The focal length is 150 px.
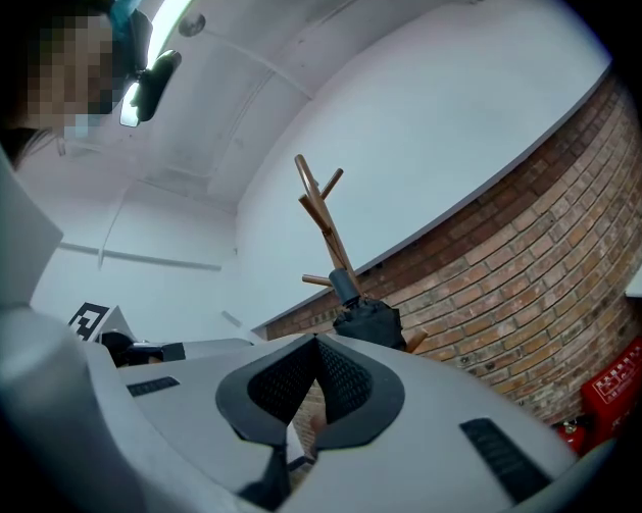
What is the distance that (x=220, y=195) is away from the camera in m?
1.882

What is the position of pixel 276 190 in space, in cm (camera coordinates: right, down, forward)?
(-40.6, -60.0, 130.1)

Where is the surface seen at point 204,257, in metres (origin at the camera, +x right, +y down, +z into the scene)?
(-1.298, 0.012, 1.487)

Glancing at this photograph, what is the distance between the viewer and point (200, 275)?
1.370 metres

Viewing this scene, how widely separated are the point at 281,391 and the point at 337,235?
29.5 cm

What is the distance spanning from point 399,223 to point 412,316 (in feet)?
1.271

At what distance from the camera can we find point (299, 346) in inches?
3.42

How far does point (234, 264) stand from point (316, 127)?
1.663 metres

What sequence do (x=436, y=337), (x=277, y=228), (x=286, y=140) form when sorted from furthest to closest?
(x=286, y=140) → (x=277, y=228) → (x=436, y=337)

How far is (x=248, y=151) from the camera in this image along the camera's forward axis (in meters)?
1.527

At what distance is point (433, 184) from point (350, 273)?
510 millimetres

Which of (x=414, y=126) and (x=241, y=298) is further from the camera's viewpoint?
(x=241, y=298)

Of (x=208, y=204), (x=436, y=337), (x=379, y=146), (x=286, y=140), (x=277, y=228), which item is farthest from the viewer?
(x=208, y=204)

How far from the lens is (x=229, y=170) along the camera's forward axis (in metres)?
1.642

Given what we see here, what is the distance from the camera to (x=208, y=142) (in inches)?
51.30

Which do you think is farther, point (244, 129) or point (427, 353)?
point (244, 129)

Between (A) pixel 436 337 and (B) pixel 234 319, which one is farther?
(B) pixel 234 319

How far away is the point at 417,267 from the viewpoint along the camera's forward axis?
584mm

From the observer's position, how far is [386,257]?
24.79 inches

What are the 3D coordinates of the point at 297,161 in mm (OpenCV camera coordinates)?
(-74, -298, 436)

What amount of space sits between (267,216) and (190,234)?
106.0cm

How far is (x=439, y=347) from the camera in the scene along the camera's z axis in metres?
0.467

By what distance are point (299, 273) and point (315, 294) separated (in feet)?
0.577
